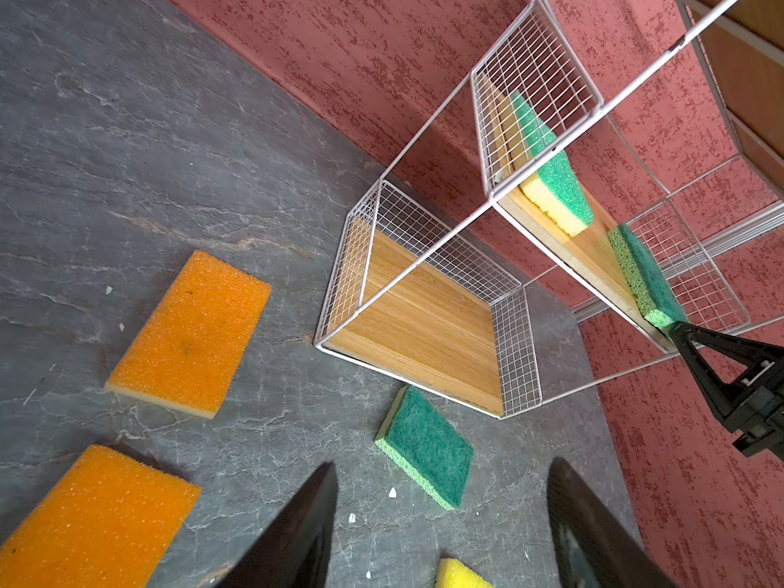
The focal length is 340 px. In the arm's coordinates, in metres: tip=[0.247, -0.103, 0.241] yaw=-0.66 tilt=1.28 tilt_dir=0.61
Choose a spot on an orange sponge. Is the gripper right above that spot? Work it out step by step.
Orange sponge: at (178, 365)
Spot straight below the gripper: (194, 545)
Offset right in the picture ≈ -0.056 m
Offset up in the picture ≈ 0.096 m
Picture right, in the arm's axes = (cos(yaw), sin(yaw)) = (cos(-0.66), sin(-0.66)) = (0.790, -0.613)
Picture up, in the arm's axes = (-sin(yaw), cos(yaw)) = (0.613, 0.790)
Move = offset right * picture right + offset up * picture up = -0.056 * (0.790, -0.613) + 0.096 * (0.613, 0.790) = (0.015, 0.110) m
New position = tip + move = (0.247, -0.103) + (0.015, 0.110) = (0.262, 0.007) m
Length of the move = sqrt(0.015^2 + 0.110^2) = 0.111 m
Lined up (within 0.02 m)? 0.111 >= 0.02, so no
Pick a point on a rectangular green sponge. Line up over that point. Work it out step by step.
Rectangular green sponge: at (657, 302)
Spot straight below the gripper: (194, 545)
Offset right in the picture ≈ 0.252 m
Offset up in the picture ≈ 0.168 m
Picture right, in the arm's axes = (cos(yaw), sin(yaw)) = (cos(-0.66), sin(-0.66)) = (0.790, -0.613)
Picture up, in the arm's axes = (-sin(yaw), cos(yaw)) = (0.613, 0.790)
Move = offset right * picture right + offset up * picture up = 0.252 * (0.790, -0.613) + 0.168 * (0.613, 0.790) = (0.302, -0.022) m
New position = tip + move = (0.247, -0.103) + (0.302, -0.022) = (0.549, -0.125) m
Length of the move = sqrt(0.302^2 + (-0.022)^2) = 0.303 m
Lined up to begin with (within 0.02 m)? 0.303 >= 0.02, so no
